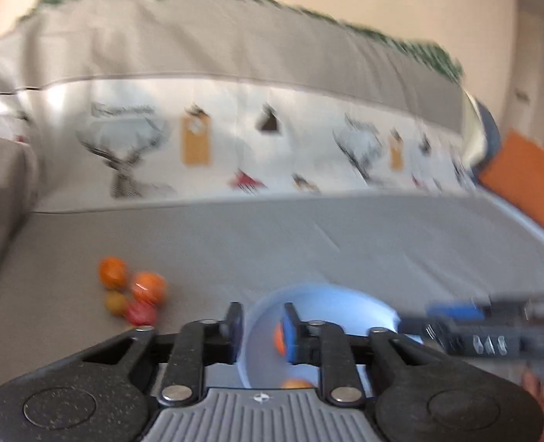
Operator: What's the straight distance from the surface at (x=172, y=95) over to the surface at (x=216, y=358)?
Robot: 562 mm
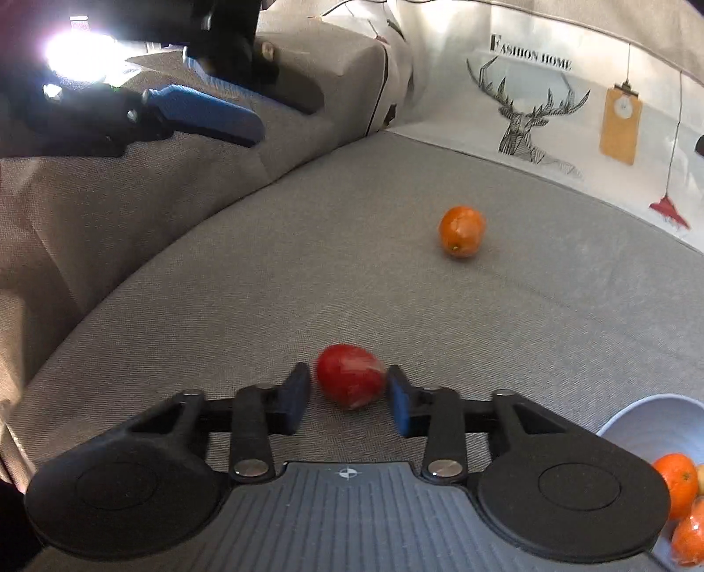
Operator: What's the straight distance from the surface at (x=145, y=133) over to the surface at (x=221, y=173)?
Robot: 128 mm
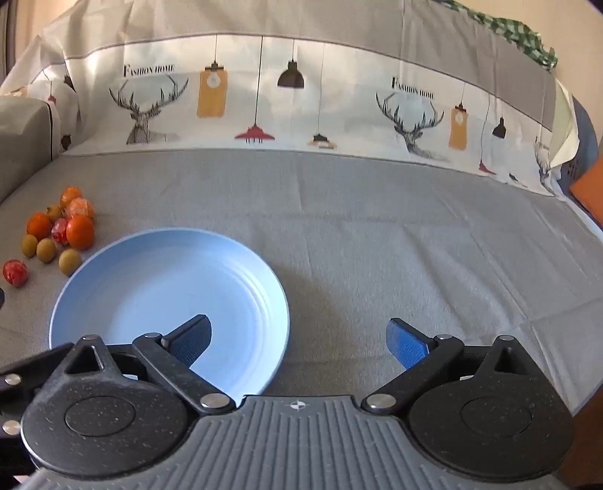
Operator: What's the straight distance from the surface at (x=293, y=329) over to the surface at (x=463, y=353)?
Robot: 161 mm
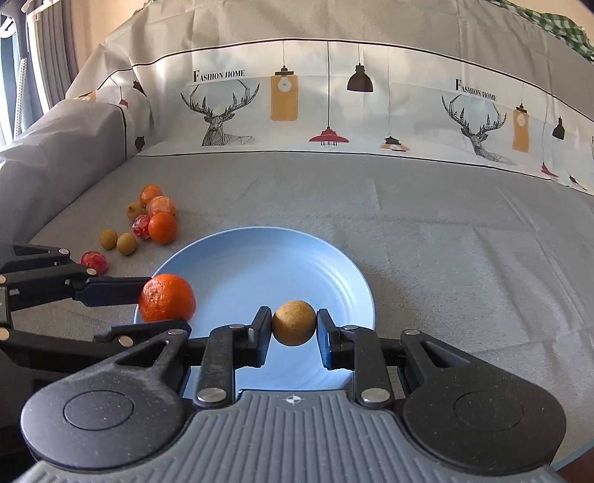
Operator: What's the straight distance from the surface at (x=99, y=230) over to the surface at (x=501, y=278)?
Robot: 534 mm
